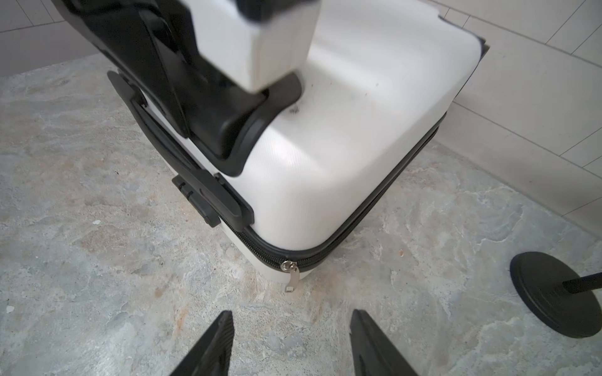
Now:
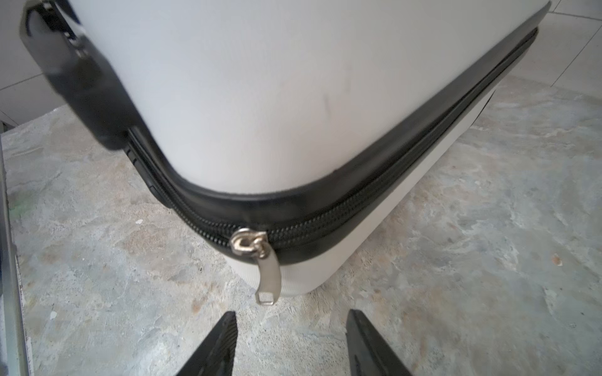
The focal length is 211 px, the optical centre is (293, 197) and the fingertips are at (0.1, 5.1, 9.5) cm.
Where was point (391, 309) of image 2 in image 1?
[304, 286]
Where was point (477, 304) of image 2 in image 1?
[355, 280]
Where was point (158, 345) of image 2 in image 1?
[126, 324]
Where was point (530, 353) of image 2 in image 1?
[377, 307]
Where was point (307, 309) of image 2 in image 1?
[248, 290]
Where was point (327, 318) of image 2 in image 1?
[262, 295]
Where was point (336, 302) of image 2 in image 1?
[269, 284]
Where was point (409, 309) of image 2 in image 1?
[315, 286]
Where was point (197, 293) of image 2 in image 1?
[159, 282]
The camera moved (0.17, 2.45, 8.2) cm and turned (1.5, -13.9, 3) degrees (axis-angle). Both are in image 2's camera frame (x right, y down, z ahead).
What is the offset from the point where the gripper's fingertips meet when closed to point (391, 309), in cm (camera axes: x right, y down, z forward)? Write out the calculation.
Match in image 1: (304, 286)
Lens distortion: small
Corrected for the turn = (304, 286) rotated by (-1.5, 13.9, -3) degrees = (363, 295)
Shift in x = 363 - 391 = -28 px
Pixels from centre = 363 - 293 = 70 px
Depth = (focal length * move right - pixels from centre * move ahead) / shift = (211 * 0.17 - 70 * 8.2) / (-28) = (35.87 - 574) / (-28) = -538.13 / (-28) = 19.2 cm
Right of the camera ~ 8.9 cm
Down from the camera ~ 9.5 cm
Offset = (right, down, depth) - fingertips = (8.9, 9.5, 19.2) - (0.1, 5.1, 9.5) = (8.8, 4.4, 9.7) cm
Between the fingers? no
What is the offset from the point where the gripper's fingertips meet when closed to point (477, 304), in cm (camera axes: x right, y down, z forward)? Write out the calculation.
Match in image 1: (355, 280)
Lens distortion: small
Corrected for the turn = (355, 280) rotated by (-1.5, 13.9, -3) degrees = (423, 291)
Shift in x = 423 - 477 = -54 px
Pixels from centre = 423 - 293 = 130 px
Depth = (focal length * move right - pixels from centre * move ahead) / shift = (211 * 0.17 - 130 * 8.2) / (-54) = (35.87 - 1066) / (-54) = -1030.13 / (-54) = 19.1 cm
Right of the camera ~ 16.8 cm
Down from the camera ~ 9.0 cm
Offset = (right, down, depth) - fingertips = (16.8, 9.0, 19.1) - (0.1, 5.1, 9.5) = (16.7, 3.9, 9.6) cm
Between the fingers? no
